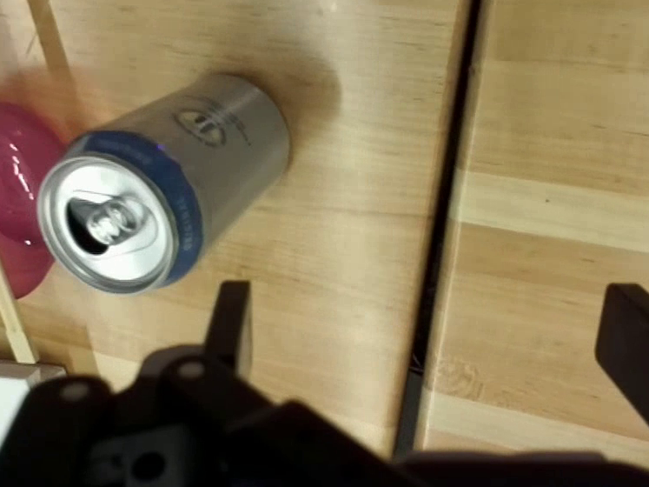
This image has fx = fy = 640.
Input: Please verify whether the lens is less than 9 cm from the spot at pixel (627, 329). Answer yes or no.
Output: no
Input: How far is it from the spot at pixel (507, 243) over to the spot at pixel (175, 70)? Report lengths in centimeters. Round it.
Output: 19 cm
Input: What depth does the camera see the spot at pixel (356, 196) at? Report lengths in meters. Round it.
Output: 0.33 m
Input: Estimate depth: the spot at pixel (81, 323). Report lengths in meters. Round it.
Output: 0.42 m
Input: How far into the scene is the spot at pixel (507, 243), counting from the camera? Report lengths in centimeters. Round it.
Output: 32 cm
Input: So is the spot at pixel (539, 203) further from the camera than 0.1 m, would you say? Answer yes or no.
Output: yes
